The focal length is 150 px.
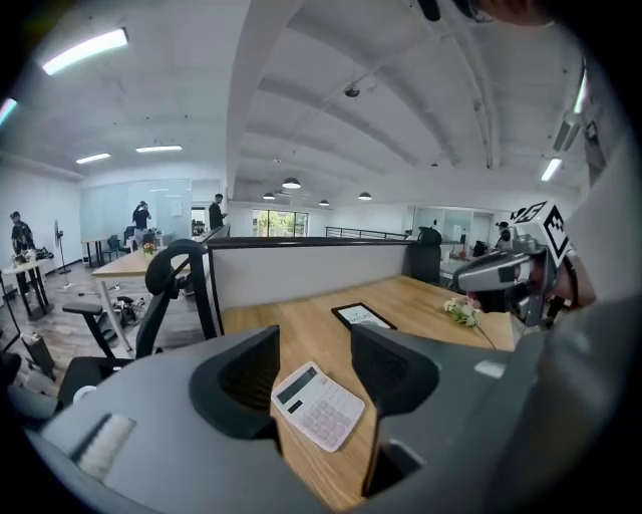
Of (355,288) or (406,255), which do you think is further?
(406,255)

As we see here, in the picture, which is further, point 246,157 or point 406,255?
point 246,157

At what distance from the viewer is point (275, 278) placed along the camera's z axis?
2.026 feet

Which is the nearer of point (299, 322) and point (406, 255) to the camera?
point (299, 322)

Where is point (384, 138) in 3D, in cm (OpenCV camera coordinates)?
(193.6, -345.0, 359.5)

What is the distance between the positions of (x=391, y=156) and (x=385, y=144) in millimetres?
963

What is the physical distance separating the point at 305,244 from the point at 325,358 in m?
0.460

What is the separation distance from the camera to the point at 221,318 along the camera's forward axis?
1.718ft

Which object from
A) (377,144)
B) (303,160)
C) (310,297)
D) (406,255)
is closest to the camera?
(310,297)

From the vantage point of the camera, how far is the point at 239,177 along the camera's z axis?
6056 mm

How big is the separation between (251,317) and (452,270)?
196.2 centimetres

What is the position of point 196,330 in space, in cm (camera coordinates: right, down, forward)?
(-133.2, 82.5, 127.1)

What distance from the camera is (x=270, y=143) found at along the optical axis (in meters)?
3.964

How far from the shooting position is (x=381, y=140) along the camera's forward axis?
360.0 cm

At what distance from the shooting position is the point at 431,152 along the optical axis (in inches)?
145.60

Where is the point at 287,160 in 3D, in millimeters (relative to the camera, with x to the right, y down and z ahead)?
(-1196, -3602, 5130)

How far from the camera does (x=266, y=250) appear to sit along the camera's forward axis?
0.581 metres

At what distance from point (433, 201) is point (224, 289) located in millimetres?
7027

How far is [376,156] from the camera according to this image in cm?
466.2

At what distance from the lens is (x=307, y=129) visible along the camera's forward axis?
134.87 inches

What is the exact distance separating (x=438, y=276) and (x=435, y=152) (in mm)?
5000

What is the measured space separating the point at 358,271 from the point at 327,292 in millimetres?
244

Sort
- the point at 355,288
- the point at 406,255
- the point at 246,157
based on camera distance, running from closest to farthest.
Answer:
the point at 355,288 < the point at 406,255 < the point at 246,157
